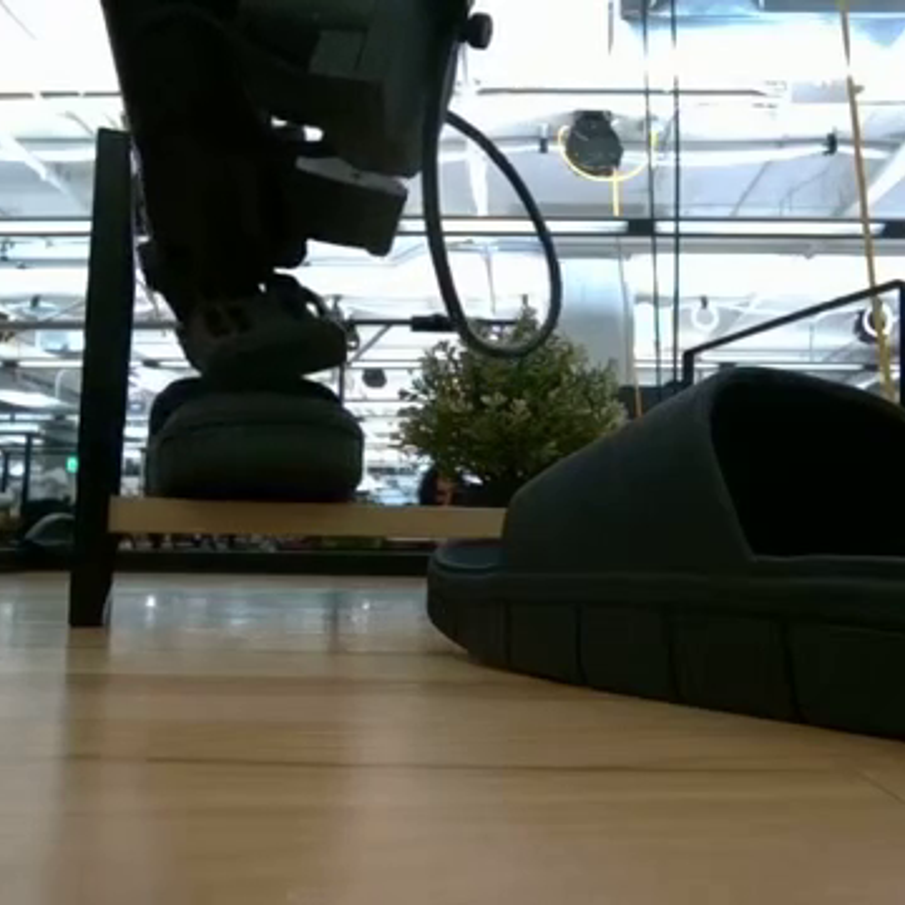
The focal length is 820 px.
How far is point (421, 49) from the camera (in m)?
0.28
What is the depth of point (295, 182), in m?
0.35
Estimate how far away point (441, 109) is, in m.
0.31
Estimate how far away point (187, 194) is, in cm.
32.9
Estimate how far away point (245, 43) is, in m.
0.28
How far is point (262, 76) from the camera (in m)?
0.29
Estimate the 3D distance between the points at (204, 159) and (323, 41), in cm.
7.9
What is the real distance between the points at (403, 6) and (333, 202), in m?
0.11
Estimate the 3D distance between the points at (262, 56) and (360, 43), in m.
0.04
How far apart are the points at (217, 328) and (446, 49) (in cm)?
13.4
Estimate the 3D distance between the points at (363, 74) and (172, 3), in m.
0.08
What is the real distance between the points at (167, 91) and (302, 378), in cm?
11.6
